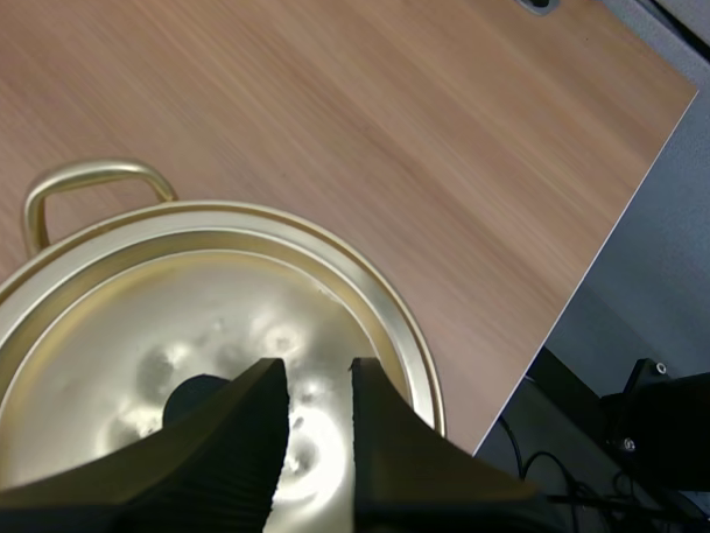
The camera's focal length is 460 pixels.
Q: Give the depth of the spot at column 617, row 342 relative to the camera.
A: About 842mm.
Q: How far from the camera would you say the spot at column 195, row 439 is?
A: The depth is 78mm.
Q: how far away is the spot at column 346, row 179 from the camera in this shot
A: Estimated at 314mm.
Q: Of the spot at column 143, row 126 and the spot at column 613, row 345, which lies nearer to the camera?
A: Pretty sure it's the spot at column 143, row 126.
Q: At what distance from the camera does the spot at column 428, row 106 appear?
A: Its depth is about 371mm.
Q: What's the 3D distance the spot at column 143, row 126 to the spot at column 195, row 439?
A: They're about 258mm apart.
Q: what is distance of the spot at column 352, row 74 to the camera
A: I'd say 360mm.
